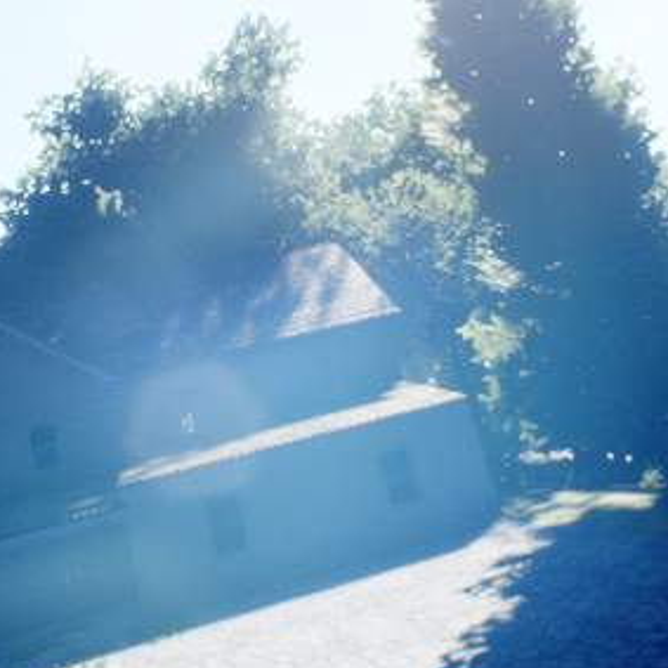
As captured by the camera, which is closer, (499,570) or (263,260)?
(499,570)

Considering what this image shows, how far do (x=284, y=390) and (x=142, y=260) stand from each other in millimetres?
12136

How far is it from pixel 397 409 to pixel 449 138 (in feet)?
26.0

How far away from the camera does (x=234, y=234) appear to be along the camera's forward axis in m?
38.0

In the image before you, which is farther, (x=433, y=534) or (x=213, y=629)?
(x=433, y=534)

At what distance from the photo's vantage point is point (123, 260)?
114 feet

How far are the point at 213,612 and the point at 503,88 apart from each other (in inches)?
587

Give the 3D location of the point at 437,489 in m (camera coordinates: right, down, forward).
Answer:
(2.78, 4.26, 22.26)

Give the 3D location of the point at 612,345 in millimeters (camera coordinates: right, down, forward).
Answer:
(5882, 150, 17121)

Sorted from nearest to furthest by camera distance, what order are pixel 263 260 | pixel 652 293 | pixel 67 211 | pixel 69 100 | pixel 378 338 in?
1. pixel 652 293
2. pixel 378 338
3. pixel 263 260
4. pixel 67 211
5. pixel 69 100

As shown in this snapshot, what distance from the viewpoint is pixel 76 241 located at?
1595 inches

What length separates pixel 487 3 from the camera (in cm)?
1989

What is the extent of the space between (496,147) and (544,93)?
6.19 feet

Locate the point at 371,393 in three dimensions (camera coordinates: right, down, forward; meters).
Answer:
(1.15, 1.90, 26.62)

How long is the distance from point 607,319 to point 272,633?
10286 mm

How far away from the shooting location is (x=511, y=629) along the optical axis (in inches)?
481

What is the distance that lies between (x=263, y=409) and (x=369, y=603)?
11.4 m

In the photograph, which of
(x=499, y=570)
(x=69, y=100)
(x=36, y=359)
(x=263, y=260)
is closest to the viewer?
(x=499, y=570)

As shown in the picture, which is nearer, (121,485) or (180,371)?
(121,485)

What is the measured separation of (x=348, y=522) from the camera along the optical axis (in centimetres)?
2156

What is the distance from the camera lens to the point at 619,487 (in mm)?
22209

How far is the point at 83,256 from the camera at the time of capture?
40.9 meters

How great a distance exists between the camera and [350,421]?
22426mm
